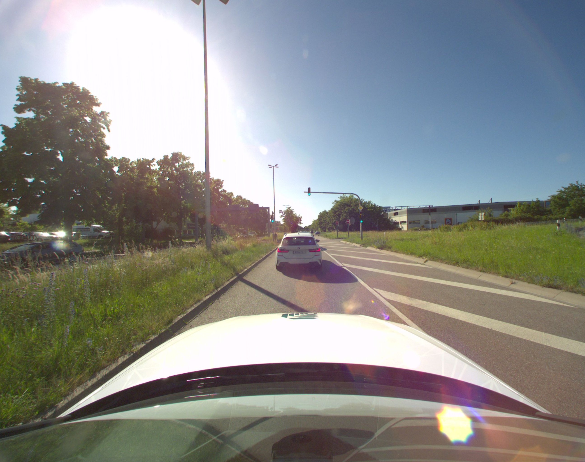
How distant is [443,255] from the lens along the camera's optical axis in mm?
9425

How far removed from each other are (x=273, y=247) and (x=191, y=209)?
32.1 meters

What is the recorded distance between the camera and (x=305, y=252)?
7782mm

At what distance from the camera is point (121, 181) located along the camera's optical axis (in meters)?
25.1

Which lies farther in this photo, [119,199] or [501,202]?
[501,202]

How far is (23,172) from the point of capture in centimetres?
1723

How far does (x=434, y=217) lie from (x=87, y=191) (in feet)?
273

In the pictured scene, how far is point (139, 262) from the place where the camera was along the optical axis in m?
6.34

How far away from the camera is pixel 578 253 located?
299 inches

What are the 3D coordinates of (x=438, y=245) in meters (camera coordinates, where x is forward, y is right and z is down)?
(12.87, 8.37, 0.91)

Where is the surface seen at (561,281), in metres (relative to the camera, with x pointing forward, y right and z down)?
(5.27, 6.39, 1.23)

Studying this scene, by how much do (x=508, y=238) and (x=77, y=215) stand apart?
117 feet

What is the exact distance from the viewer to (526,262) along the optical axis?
286 inches

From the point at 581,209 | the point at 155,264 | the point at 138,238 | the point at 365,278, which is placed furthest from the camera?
the point at 581,209

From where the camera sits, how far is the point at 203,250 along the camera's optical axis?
28.7 ft

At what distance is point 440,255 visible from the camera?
32.3ft

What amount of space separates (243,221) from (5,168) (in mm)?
57355

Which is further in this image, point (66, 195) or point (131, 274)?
point (66, 195)

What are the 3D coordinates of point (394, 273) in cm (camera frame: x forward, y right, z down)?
(754, 336, 151)

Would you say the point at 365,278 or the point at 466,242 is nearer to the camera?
the point at 365,278

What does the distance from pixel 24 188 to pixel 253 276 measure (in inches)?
961

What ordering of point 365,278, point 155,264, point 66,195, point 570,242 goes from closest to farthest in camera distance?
1. point 155,264
2. point 365,278
3. point 570,242
4. point 66,195

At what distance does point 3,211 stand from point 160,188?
586 inches
